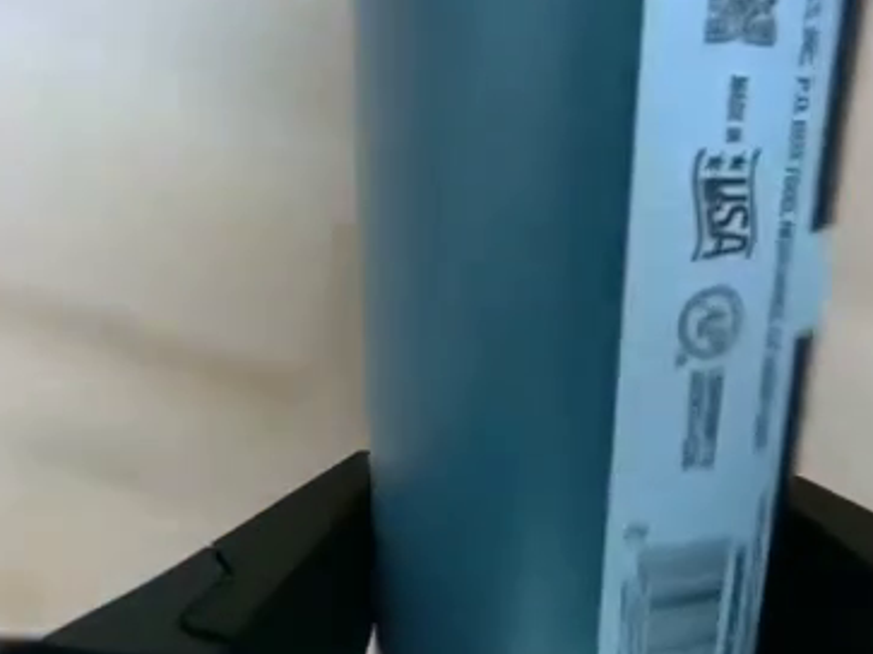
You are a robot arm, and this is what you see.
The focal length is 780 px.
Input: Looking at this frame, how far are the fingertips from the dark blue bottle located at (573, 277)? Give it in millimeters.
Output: Looks like 57 mm.
